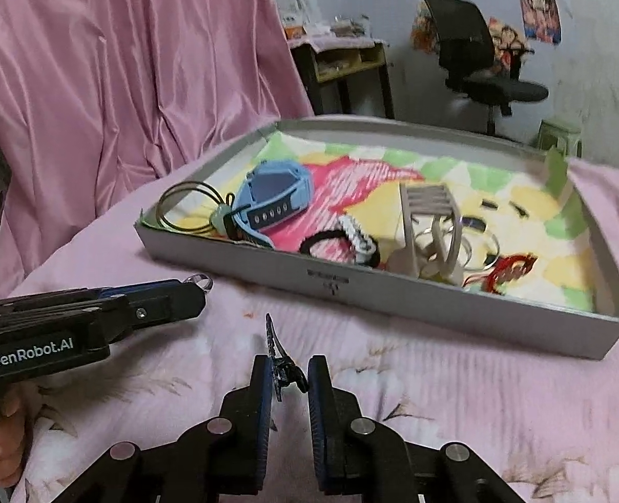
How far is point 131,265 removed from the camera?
0.231 metres

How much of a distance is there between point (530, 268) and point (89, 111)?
72.3cm

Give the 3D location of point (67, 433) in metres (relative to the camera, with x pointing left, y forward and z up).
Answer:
(0.123, 0.104, -0.090)

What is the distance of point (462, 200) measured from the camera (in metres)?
0.250

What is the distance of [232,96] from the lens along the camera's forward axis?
0.854 m

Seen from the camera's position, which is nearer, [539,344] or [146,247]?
[539,344]

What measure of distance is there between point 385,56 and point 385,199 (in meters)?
1.844

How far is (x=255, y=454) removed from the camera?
0.213 ft

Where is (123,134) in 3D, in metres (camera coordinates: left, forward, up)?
(0.487, 0.698, 0.331)

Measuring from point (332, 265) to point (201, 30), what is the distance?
3.270 feet

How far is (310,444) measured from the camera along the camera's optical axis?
112 mm

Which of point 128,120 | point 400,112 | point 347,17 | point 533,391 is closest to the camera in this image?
point 533,391

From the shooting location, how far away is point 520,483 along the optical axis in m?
0.078

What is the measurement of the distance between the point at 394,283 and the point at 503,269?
3.63 inches

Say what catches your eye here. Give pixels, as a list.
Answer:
- red cord bracelet (506, 273)
- dark chain (280, 362)
- black hair tie (336, 247)

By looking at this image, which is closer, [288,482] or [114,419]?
[288,482]

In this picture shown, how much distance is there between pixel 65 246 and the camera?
29.4 cm

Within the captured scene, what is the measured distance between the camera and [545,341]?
12.5 cm
